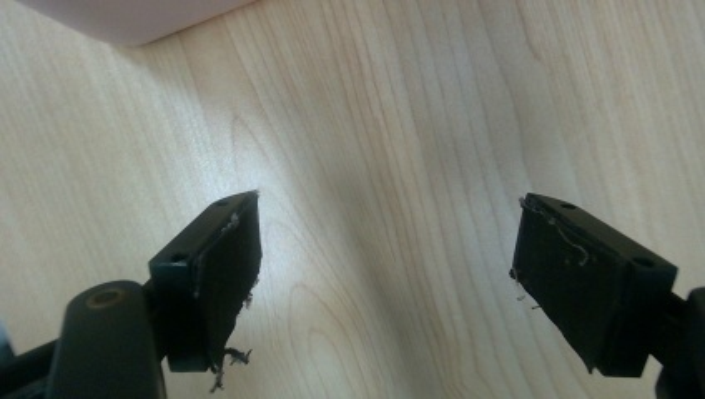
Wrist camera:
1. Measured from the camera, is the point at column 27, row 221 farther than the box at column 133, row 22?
yep
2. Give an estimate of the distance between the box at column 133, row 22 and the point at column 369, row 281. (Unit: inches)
5.2 inches
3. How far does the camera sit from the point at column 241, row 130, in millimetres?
148 millimetres
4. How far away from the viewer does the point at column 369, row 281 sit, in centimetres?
15.5 centimetres
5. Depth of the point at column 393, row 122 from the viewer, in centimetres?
14.9 centimetres
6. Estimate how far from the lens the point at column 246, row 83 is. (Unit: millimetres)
146 millimetres
